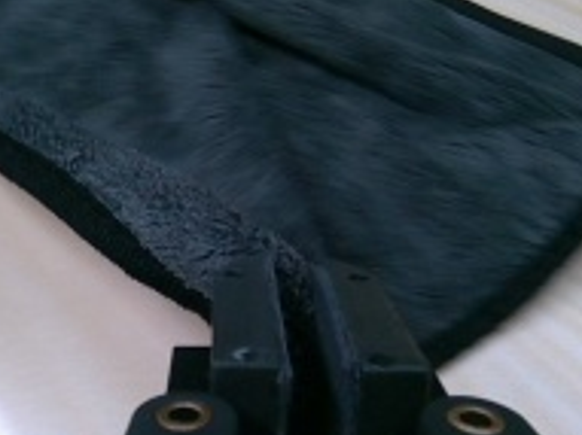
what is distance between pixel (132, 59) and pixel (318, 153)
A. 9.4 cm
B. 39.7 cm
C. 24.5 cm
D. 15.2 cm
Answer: A
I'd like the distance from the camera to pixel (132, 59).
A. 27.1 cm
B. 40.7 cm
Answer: A
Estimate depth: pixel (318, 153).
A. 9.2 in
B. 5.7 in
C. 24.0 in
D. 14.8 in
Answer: A
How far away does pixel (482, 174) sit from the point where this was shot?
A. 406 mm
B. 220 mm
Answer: B
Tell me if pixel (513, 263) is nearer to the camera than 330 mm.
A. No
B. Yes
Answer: B
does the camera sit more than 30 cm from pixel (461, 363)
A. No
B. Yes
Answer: A
